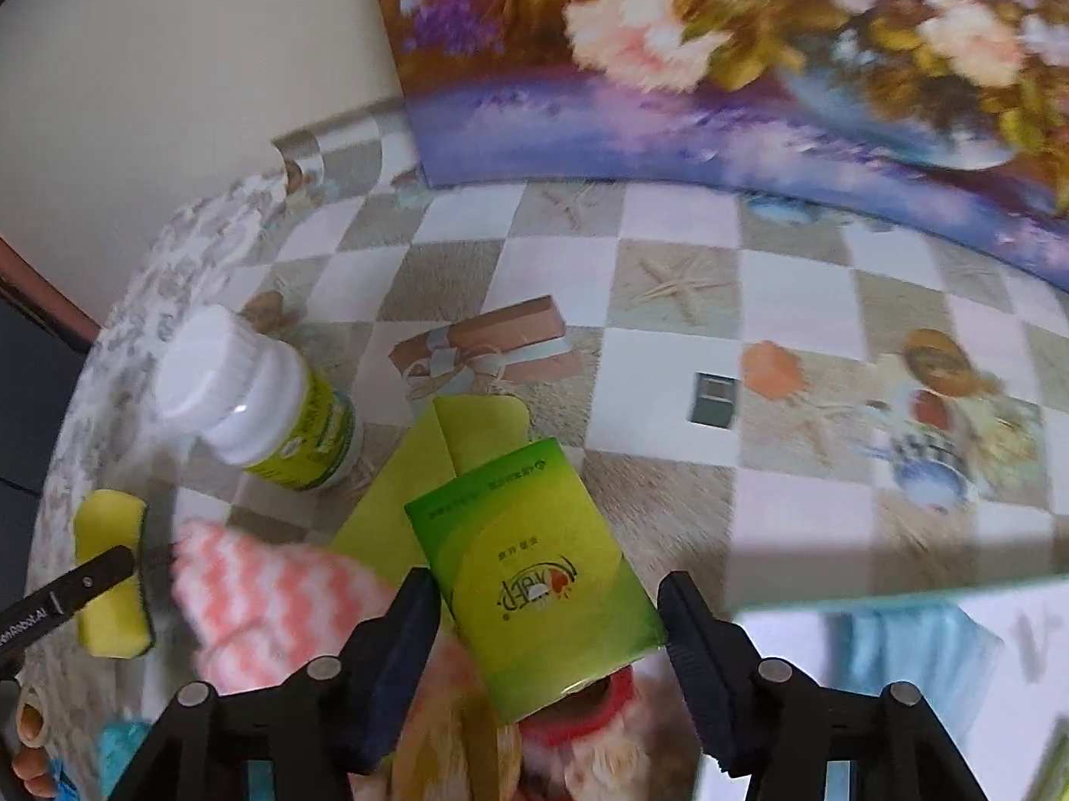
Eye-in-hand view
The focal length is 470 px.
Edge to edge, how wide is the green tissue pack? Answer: 1.7in.
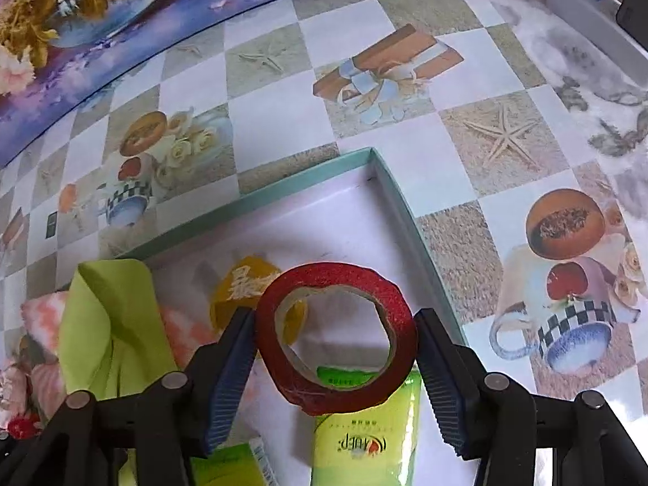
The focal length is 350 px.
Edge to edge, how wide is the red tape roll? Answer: 2.0in.
